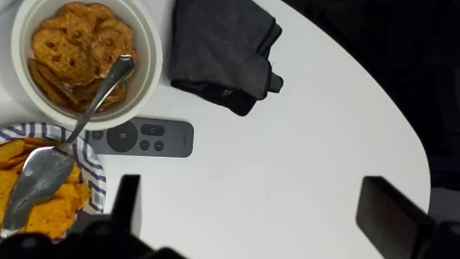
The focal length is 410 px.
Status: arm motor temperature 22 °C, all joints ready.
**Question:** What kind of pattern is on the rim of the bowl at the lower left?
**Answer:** Blue and white stripes

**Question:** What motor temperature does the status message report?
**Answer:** 22 °C

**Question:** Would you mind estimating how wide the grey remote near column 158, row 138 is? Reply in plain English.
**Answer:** The true width of the grey remote near column 158, row 138 is 4.7cm.

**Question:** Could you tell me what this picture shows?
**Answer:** A white table seen from above holds two bowls of orange-brown snacks, a metal serving utensil, a dark grey remote and a folded dark cloth, with dark gripper parts at the bottom edge.

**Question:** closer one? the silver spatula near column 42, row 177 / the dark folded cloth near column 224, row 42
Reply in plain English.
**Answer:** Checking the silver spatula near column 42, row 177 against the dark folded cloth near column 224, row 42, the one with less depth is the silver spatula.

